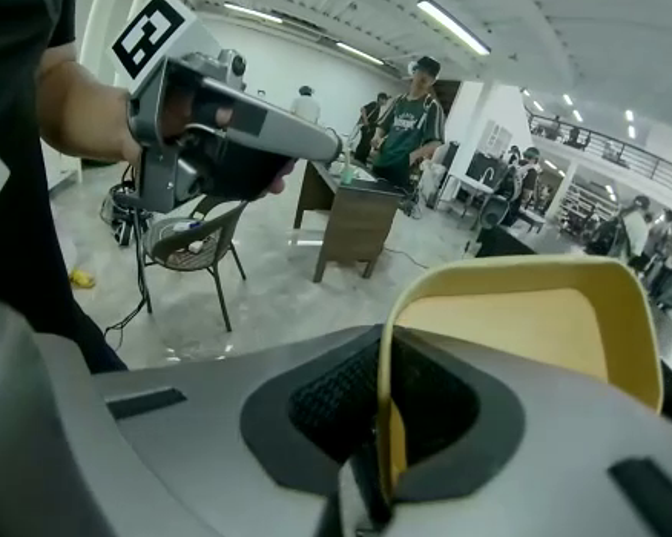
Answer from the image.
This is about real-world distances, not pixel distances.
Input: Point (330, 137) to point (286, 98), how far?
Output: 5.9 m
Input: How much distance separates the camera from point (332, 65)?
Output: 4.1 m
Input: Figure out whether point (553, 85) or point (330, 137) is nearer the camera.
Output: Point (330, 137)
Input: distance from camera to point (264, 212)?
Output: 2.3 m
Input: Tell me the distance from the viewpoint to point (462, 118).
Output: 3.3 m
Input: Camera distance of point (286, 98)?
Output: 4.5 m
